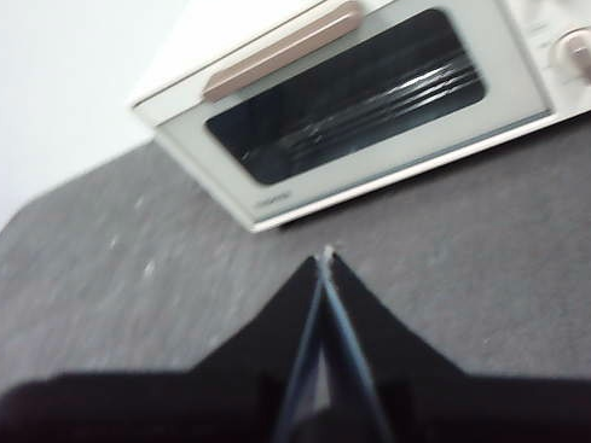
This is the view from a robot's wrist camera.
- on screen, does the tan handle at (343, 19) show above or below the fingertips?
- In the picture, the tan handle at (343, 19) is above the fingertips.
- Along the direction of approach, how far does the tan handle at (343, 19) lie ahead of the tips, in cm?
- Approx. 24.4 cm.
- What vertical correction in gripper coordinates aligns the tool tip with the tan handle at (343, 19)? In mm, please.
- You'd move 31 mm up.
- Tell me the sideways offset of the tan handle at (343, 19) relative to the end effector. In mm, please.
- Probably 11 mm right.
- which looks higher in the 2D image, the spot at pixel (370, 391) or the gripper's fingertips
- In the 2D image, the gripper's fingertips appear higher than the spot at pixel (370, 391).
